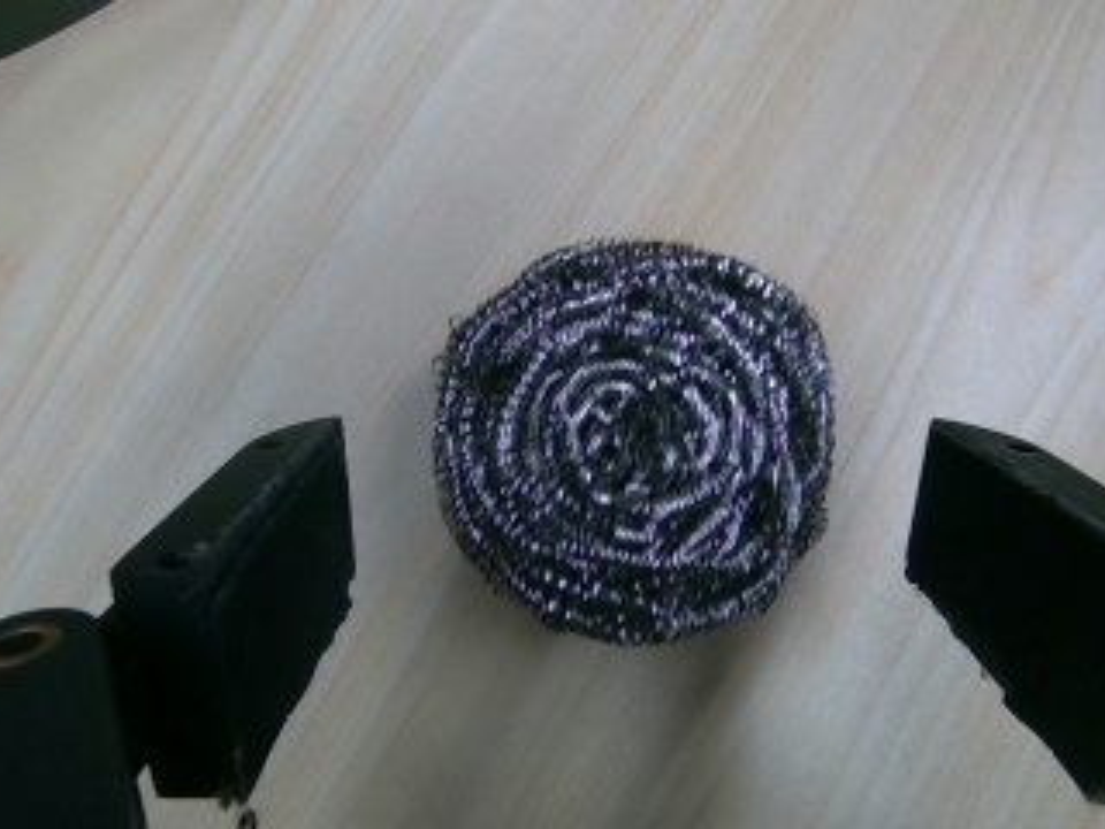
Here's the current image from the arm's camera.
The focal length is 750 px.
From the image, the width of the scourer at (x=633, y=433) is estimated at 2.1 inches.
